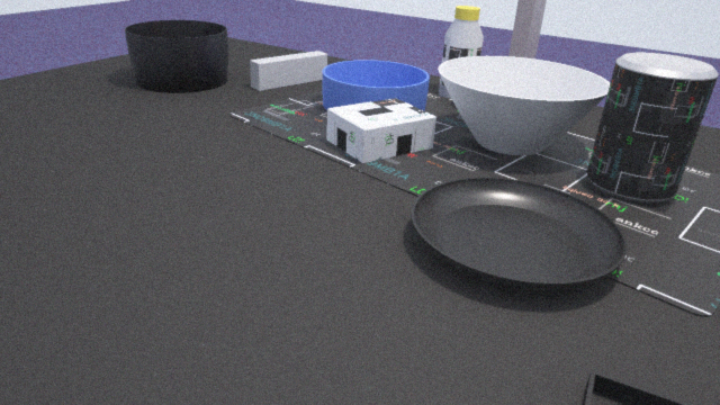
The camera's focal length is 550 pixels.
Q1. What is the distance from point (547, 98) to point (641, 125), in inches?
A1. 6.6 inches.

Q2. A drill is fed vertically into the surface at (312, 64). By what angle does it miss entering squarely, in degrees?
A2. 90°.

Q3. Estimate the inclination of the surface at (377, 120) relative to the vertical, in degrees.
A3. 89°.

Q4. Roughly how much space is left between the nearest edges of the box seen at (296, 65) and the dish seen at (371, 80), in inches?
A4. 2.5 inches.

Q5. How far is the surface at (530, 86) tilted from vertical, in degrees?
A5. 34°.

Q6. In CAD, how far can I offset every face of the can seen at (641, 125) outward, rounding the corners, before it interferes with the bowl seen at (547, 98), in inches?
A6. 0.3 inches.

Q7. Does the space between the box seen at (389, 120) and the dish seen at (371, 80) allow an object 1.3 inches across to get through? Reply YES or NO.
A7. NO.

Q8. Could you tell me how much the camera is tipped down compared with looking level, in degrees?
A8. 28°.

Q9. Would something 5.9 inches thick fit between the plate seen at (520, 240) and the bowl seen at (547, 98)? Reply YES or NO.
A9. NO.

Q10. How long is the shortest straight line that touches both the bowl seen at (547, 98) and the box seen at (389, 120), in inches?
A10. 0.9 inches.

